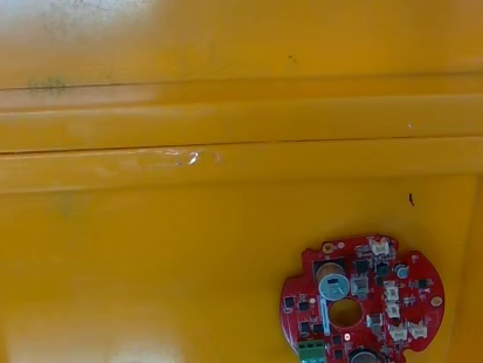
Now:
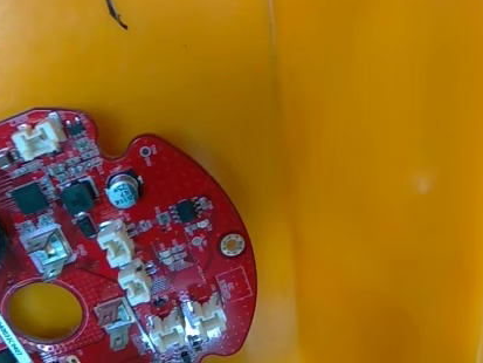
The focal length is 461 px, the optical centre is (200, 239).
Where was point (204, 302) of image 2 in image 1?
[415, 323]
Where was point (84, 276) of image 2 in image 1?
[368, 301]
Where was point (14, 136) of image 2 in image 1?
[369, 242]
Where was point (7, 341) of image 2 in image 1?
[324, 321]
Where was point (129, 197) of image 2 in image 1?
[404, 274]
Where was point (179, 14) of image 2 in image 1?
[436, 203]
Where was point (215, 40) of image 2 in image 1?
[447, 214]
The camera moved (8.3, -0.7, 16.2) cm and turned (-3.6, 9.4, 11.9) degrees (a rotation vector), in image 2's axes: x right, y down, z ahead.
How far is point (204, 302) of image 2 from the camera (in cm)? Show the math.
In image 1: (415, 323)
Lens distortion: small
Without the rotation = (415, 323) rotated by (3.6, -9.4, -11.9) degrees = (337, 254)
Shift in x = 337 - 204 = 133 px
Pixels from centre = 337 - 200 = 137 px
Depth = (focal length · move right - pixels from centre · move ahead) / shift = (461 · 8.3 - 137 · 16.2) / 133 = (3826.3 - 2219.4) / 133 = 1606.9 / 133 = 12.1 cm
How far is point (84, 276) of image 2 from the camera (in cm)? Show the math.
In image 1: (368, 301)
Lens distortion: small
Without the rotation = (368, 301) rotated by (3.6, -9.4, -11.9) degrees = (292, 243)
Shift in x = 292 - 84 = 208 px
Pixels from centre = 292 - 200 = 92 px
Depth = (focal length · move right - pixels from centre · move ahead) / shift = (461 · 8.3 - 92 · 16.2) / 208 = (3826.3 - 1490.4) / 208 = 2335.9 / 208 = 11.2 cm
